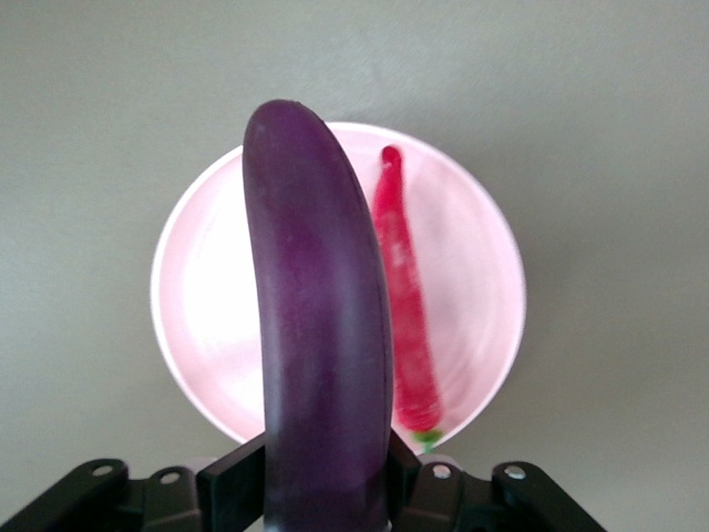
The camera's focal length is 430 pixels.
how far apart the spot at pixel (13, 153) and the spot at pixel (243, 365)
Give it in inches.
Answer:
6.7
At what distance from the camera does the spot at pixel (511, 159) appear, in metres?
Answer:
0.228
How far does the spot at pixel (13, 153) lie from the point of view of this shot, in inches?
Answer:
9.1
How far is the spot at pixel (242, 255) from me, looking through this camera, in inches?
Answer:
9.5
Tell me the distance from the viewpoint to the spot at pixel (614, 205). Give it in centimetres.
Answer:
23.5
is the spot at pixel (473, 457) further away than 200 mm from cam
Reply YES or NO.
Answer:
YES
